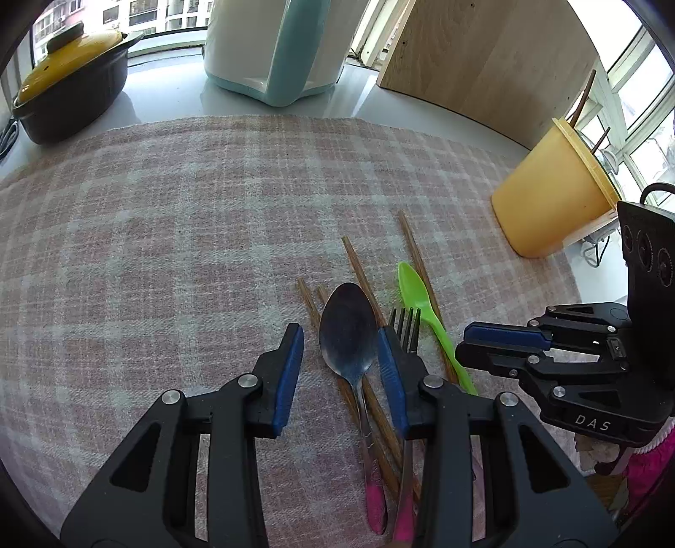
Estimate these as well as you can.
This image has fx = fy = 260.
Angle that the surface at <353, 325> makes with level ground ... 21 degrees
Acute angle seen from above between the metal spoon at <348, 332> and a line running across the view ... 80 degrees
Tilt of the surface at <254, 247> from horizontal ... 0 degrees
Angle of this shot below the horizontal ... 60 degrees
